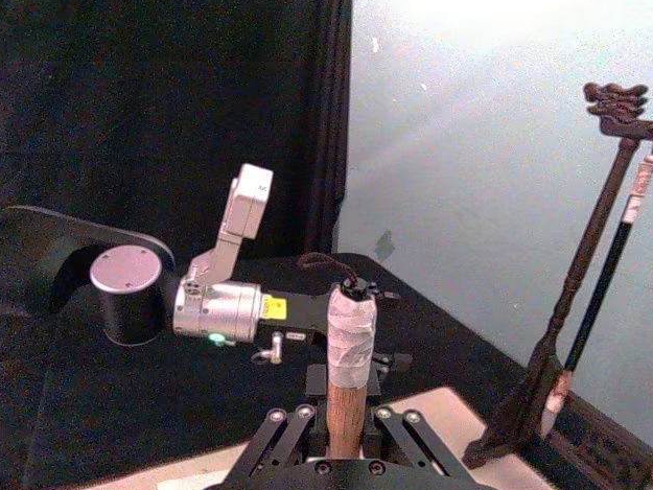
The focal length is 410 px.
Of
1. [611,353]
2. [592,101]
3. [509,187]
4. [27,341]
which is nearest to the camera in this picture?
[592,101]

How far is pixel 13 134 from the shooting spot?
75.8cm

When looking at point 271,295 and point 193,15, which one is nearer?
point 271,295

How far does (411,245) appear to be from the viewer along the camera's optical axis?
2.678ft

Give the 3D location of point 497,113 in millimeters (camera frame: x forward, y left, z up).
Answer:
(612, -255, 196)

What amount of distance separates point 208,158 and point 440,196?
0.52 m

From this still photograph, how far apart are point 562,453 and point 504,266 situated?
29.9 cm

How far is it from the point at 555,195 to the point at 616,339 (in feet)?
0.62

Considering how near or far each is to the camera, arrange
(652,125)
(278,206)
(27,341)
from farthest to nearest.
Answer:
(278,206) → (27,341) → (652,125)

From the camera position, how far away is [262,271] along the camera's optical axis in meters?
0.84

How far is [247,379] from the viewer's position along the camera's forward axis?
50.9cm

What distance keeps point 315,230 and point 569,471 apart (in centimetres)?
74.8

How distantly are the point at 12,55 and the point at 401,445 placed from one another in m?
0.93

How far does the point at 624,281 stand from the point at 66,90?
0.95m

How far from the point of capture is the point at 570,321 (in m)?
0.53

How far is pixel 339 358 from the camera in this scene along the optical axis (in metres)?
0.12

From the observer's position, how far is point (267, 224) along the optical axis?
104.1cm

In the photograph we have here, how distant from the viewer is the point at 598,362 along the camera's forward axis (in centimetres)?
50.5

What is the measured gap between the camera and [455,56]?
678 millimetres

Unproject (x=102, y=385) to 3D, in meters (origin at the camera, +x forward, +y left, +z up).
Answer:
(0.472, 0.260, -0.163)

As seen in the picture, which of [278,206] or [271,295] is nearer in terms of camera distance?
[271,295]

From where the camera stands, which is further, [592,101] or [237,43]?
[237,43]

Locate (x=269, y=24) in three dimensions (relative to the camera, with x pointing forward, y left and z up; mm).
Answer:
(891, 125, 481)
